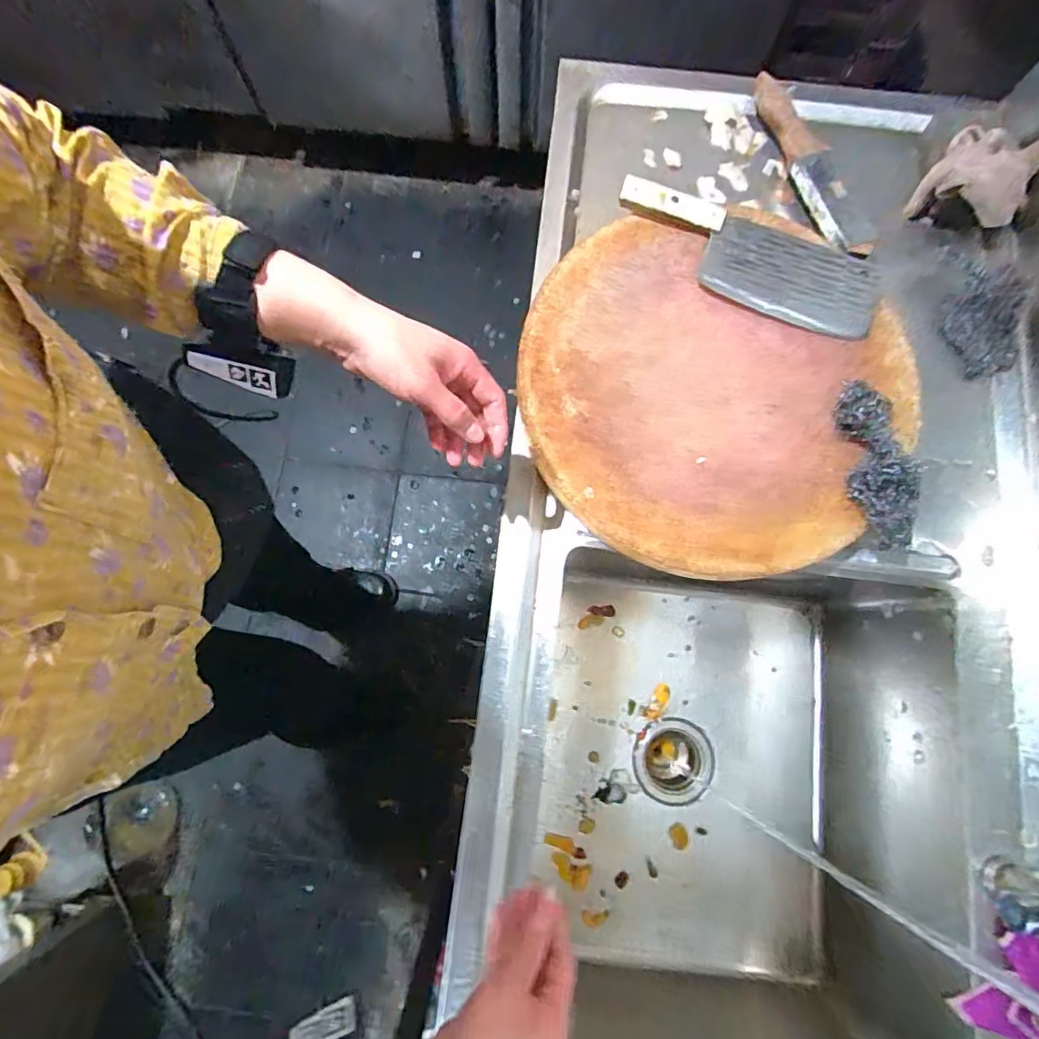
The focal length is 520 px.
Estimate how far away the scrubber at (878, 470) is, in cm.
51.5
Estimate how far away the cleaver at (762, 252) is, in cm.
57.5
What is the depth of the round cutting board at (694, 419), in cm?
53.9
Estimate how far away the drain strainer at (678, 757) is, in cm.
77.4
